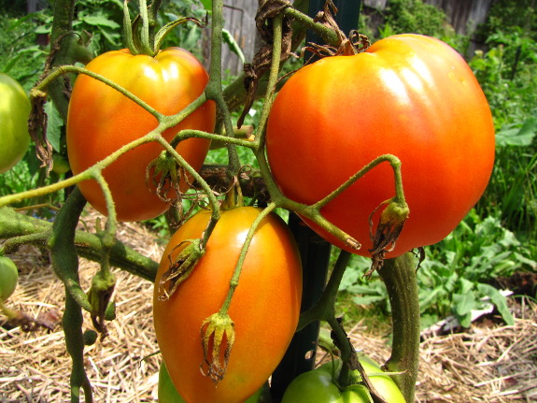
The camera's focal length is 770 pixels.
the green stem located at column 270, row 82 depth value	30.1cm
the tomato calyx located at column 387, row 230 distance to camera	26.2cm
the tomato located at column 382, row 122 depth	27.5cm
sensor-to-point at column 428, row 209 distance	28.3cm
